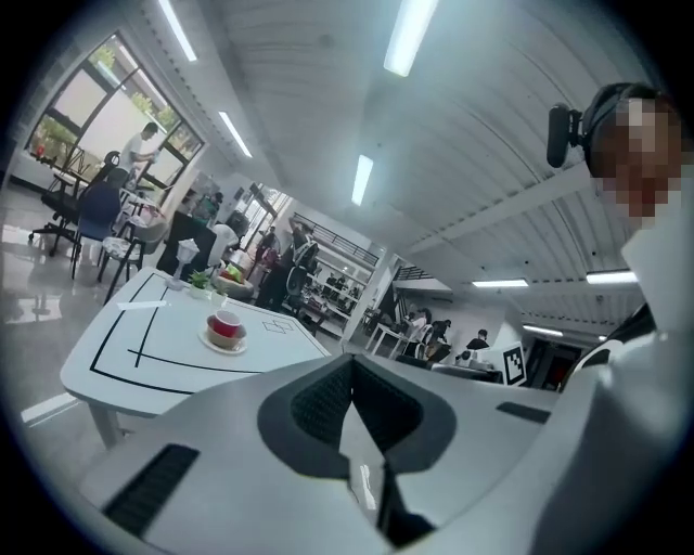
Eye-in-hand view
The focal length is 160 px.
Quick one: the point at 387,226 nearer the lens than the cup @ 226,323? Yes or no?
no
